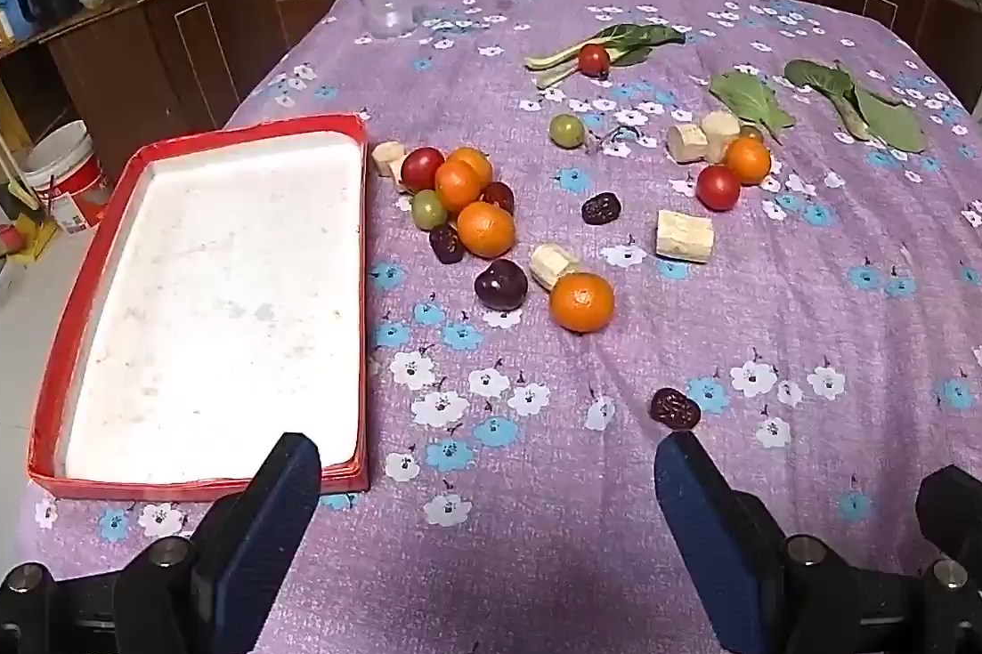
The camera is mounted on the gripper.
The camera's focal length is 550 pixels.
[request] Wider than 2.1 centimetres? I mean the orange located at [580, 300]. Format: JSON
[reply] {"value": true}
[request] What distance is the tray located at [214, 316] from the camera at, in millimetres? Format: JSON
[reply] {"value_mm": 320}
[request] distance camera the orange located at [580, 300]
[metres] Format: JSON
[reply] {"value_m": 0.289}
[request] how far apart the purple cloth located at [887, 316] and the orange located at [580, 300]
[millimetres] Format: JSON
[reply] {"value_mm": 211}
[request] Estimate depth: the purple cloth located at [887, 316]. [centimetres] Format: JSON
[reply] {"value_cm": 28.8}
